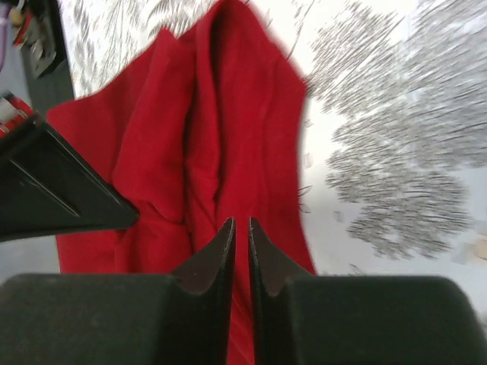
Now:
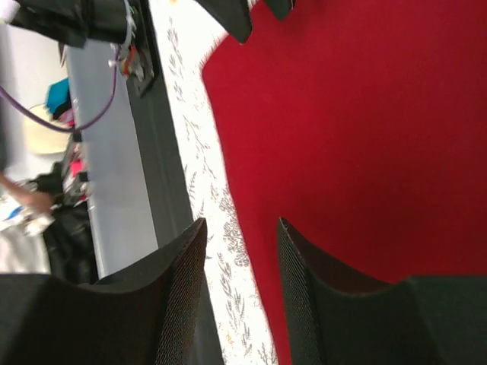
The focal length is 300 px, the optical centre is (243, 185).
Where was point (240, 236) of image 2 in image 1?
hidden
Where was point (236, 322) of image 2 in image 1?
hidden
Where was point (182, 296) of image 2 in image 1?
on the gripper
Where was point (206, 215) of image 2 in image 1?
hidden
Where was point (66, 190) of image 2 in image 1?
out of view
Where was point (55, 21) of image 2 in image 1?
out of view
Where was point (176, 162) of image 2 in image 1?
hidden
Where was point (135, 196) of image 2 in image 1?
hidden
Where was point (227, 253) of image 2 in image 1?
hidden
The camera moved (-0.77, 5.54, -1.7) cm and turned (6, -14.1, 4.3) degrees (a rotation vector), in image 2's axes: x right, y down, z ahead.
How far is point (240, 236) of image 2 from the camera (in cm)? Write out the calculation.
Match in image 1: hidden, so can't triangulate
Depth: about 28.2 cm
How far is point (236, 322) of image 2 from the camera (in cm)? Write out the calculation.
Match in image 1: hidden, so can't triangulate
Depth: about 30.1 cm
